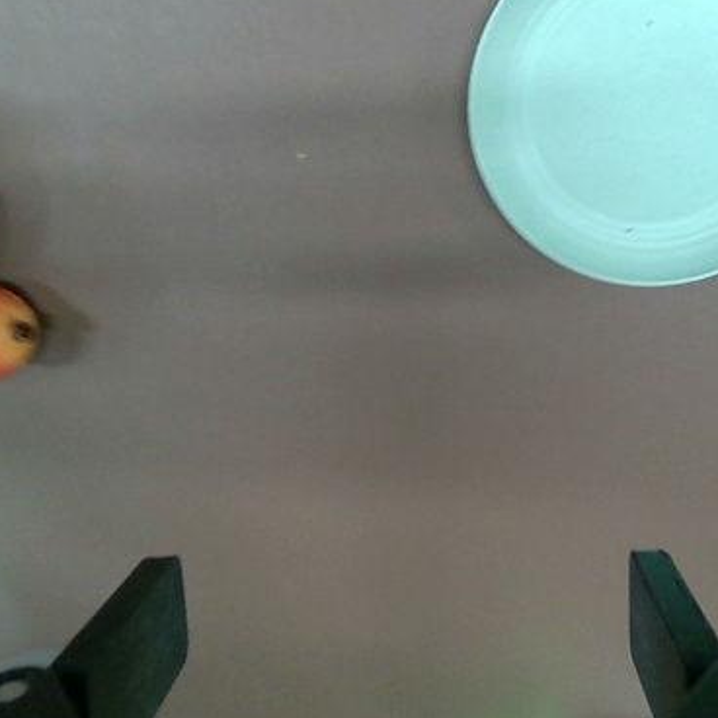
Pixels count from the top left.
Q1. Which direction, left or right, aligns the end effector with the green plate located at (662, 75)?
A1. Right, as far as I can tell.

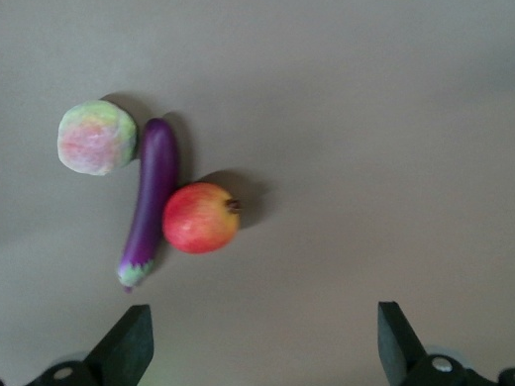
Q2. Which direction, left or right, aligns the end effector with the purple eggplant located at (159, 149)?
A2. Left, as far as I can tell.

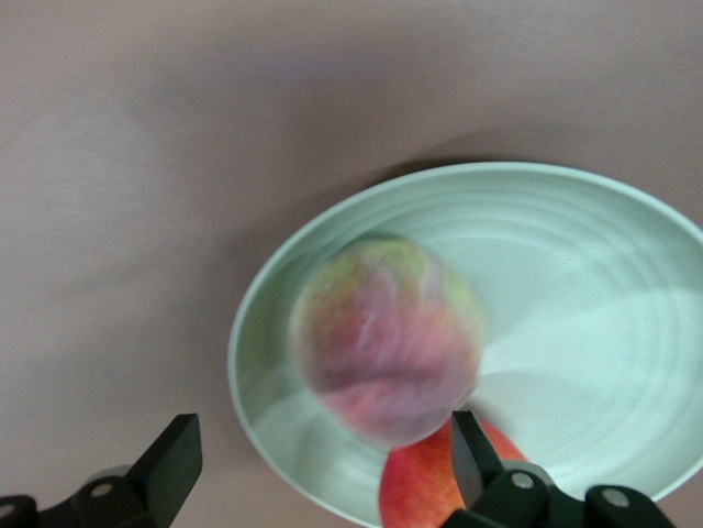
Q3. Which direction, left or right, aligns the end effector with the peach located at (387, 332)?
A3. Right, as far as I can tell.

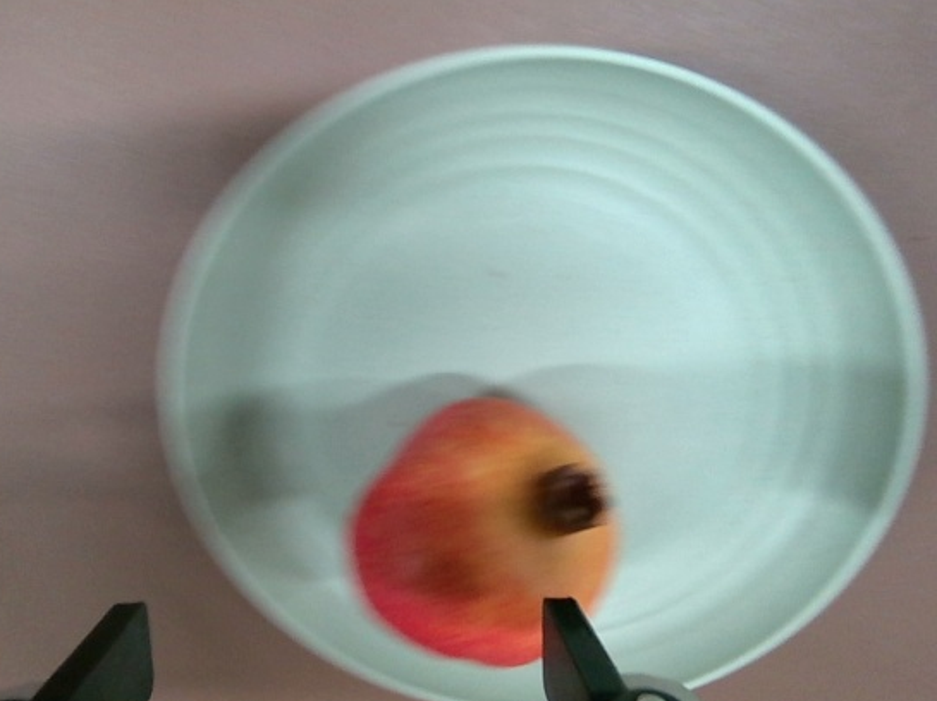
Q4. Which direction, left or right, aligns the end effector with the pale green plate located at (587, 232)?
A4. Right, as far as I can tell.

